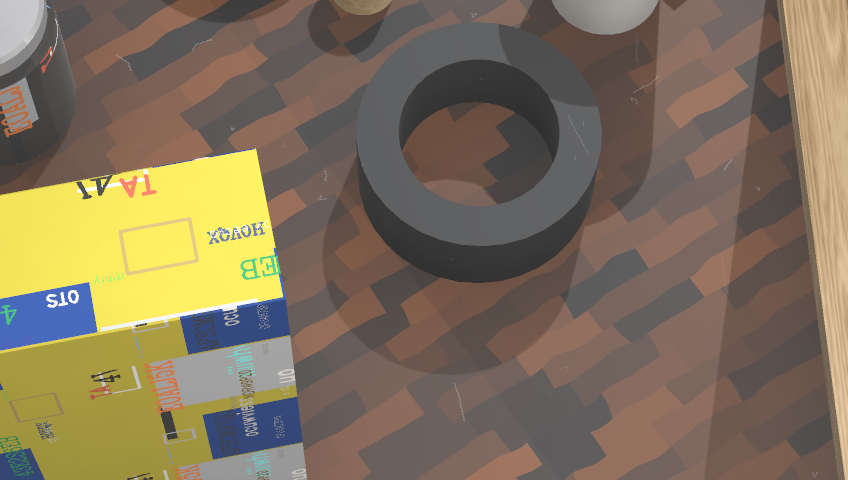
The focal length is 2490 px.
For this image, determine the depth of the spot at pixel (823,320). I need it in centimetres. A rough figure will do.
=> 118
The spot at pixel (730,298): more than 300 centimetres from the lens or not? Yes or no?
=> no
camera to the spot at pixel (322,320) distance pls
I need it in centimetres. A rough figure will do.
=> 119
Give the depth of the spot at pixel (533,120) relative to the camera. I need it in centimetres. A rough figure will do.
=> 122
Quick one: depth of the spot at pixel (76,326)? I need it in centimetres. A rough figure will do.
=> 89
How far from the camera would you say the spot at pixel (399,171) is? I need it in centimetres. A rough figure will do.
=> 117
